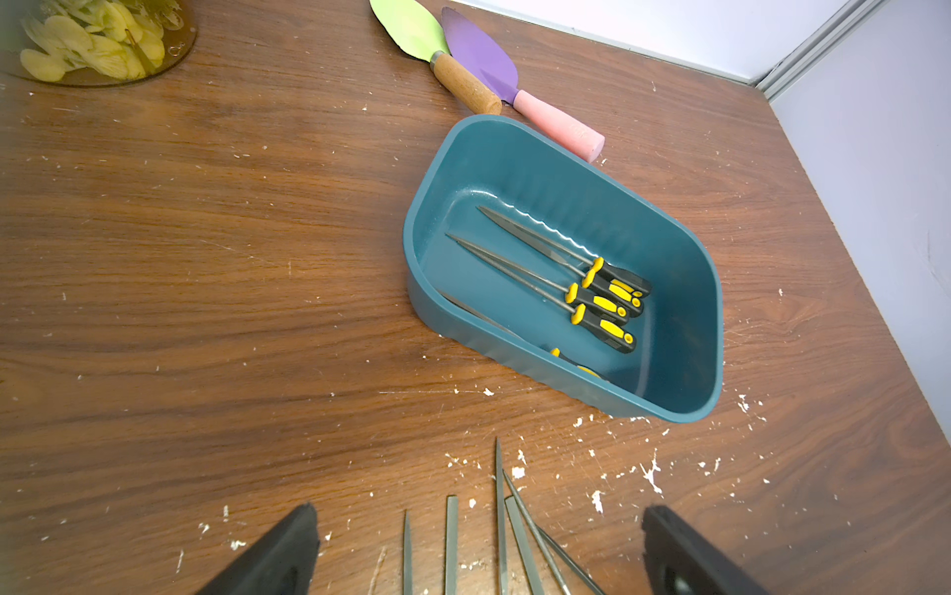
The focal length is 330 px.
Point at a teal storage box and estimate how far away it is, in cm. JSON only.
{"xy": [497, 166], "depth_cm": 27.2}
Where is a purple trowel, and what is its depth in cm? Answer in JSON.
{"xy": [473, 48], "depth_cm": 35.6}
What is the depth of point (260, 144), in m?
0.256
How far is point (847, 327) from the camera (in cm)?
46.0
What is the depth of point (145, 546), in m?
0.167
